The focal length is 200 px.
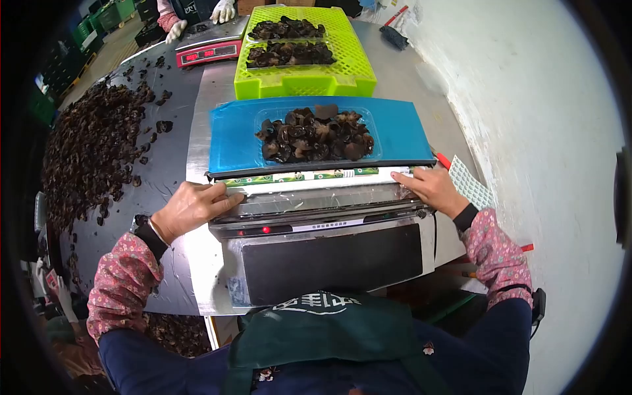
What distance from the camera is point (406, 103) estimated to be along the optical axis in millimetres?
449

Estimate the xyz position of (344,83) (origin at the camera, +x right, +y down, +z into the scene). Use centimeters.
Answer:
(5.4, -27.8, 43.4)

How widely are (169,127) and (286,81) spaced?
451mm

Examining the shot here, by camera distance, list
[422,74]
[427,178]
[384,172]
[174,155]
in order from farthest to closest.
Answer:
[422,74], [174,155], [384,172], [427,178]

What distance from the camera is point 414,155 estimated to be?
40.3 cm

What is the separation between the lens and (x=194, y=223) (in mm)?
265

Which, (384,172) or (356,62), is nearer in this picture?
(384,172)

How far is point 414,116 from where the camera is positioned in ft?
1.460

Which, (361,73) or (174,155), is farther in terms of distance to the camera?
(174,155)

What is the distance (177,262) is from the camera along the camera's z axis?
16.66 inches

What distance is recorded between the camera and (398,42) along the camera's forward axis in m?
0.753

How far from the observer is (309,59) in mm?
411

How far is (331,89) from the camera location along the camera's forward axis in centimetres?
46.5

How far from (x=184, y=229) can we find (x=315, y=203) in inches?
8.97

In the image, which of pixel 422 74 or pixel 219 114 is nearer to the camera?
pixel 219 114

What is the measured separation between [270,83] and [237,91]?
9.1cm

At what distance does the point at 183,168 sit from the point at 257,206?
35.6 centimetres

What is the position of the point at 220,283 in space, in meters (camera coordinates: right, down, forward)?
(-0.259, 0.219, 0.438)

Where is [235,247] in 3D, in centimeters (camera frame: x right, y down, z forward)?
(-17.5, 10.1, 37.6)

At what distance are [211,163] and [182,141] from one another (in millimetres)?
304

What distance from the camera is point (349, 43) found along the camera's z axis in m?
0.488

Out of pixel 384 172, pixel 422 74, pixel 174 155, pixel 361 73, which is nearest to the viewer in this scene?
pixel 384 172

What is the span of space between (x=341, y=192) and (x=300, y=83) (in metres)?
0.301
